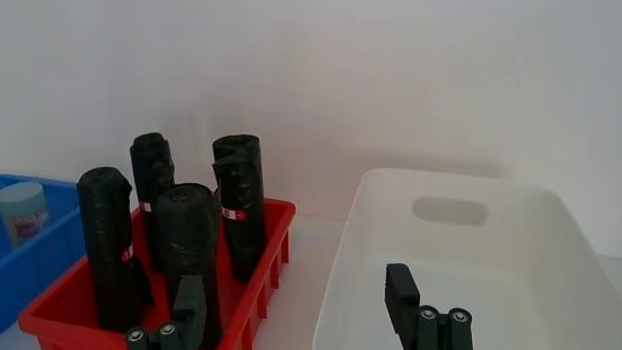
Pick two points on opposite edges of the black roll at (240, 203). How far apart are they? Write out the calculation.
Actual span ≈ 15.9 cm
Edges: (235, 136), (246, 280)
Span in pixels = sqrt((246 - 235)^2 + (280 - 136)^2) = 144 px
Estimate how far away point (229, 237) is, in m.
0.468
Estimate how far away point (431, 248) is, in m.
0.505
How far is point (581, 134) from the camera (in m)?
0.490
